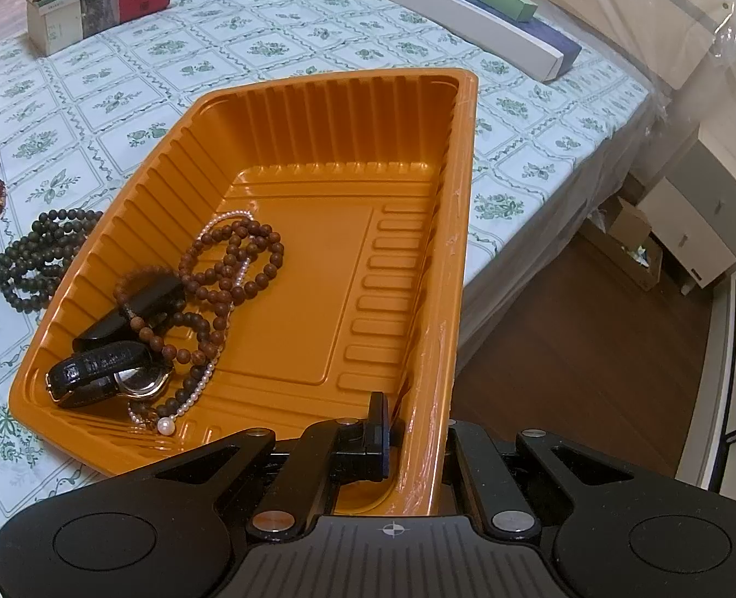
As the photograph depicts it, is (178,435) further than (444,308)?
Yes

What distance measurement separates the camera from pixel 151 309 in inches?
7.94

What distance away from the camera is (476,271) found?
29.5 centimetres

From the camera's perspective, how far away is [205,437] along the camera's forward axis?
7.08 inches

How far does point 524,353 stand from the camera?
896 mm

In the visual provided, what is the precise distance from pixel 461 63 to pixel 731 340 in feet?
4.10

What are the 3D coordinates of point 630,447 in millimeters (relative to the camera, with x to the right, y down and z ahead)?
(651, 371, 816)

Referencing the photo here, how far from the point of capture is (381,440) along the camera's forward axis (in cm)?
9.8

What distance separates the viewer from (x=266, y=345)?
0.21 metres

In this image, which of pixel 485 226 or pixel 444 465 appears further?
pixel 485 226

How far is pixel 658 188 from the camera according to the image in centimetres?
104.7

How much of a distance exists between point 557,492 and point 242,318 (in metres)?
0.19

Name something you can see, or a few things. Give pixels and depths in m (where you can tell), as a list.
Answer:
- thin pearl strand (192,400)
- black leather-strapped watch (103,373): 0.163 m

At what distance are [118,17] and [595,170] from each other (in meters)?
0.78

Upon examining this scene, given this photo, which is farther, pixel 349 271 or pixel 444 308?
pixel 349 271

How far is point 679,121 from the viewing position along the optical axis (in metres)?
1.05

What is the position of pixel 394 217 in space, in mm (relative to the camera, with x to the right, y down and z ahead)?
(16, -49, 244)
